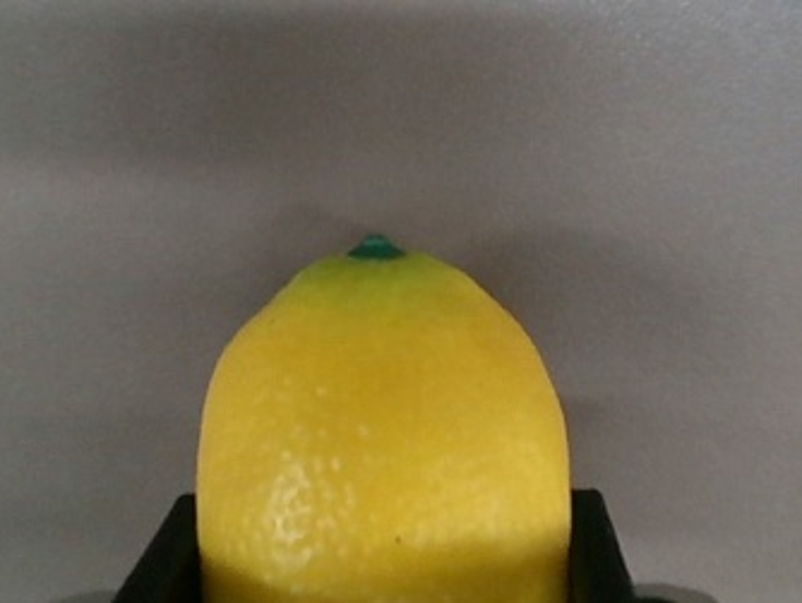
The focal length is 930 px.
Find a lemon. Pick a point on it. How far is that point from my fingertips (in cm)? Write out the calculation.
Where the fingertips would meet: at (389, 534), depth ~ 16.4 cm
Lemon: at (382, 433), depth ~ 13.0 cm
Forward = object depth - fingertip depth = 13.0 - 16.4 = -3.4 cm
Right of the fingertips ~ 0.1 cm
Down from the fingertips ~ -2.7 cm
Distance = sqrt(forward**2 + right**2 + down**2) = sqrt((-3.4)**2 + 0.1**2 + (-2.7)**2) = 4.3 cm
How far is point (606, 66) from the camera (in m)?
0.176
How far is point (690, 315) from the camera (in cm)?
18.6
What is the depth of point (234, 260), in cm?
18.7
